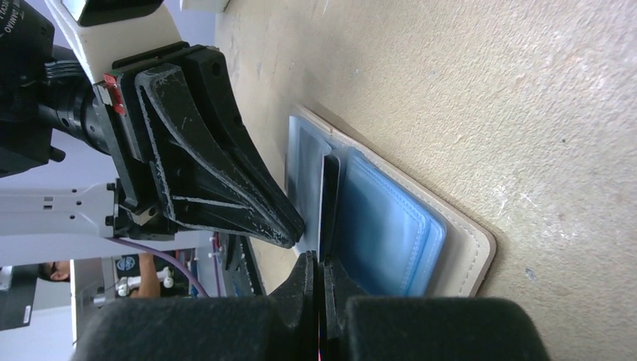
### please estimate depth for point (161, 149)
about 7.0 inches

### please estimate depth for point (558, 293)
about 3.1 inches

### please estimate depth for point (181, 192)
about 7.9 inches

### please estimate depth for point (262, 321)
about 1.3 inches

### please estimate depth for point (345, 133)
about 6.7 inches

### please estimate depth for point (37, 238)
about 37.8 inches

